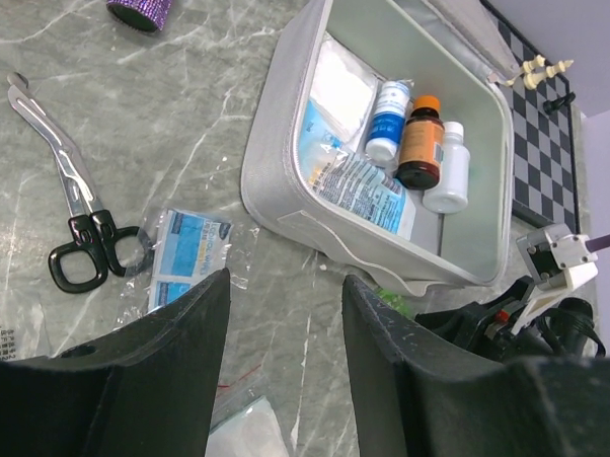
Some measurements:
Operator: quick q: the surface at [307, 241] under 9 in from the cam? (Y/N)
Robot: N
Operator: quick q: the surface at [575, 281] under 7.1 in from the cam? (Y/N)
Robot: N
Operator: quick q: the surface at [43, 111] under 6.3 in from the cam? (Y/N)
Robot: N
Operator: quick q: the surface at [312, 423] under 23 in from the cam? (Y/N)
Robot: Y
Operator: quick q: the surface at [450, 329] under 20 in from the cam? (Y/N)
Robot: Y
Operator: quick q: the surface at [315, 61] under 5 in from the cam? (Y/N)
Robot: N
